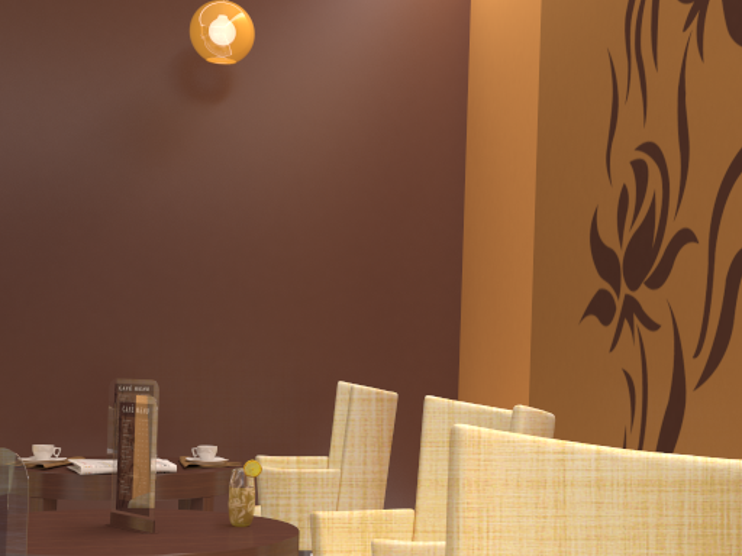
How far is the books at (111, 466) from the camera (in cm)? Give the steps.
Opposite edges: (68, 466), (178, 466)
True size ≈ 40.8 cm
Apparent size = 178 - 68 = 110 px
Focal length ≈ 1290 px
Distance from the camera = focal length · true size / apparent size = 1290 · 40.8 / 110 = 478.5 cm
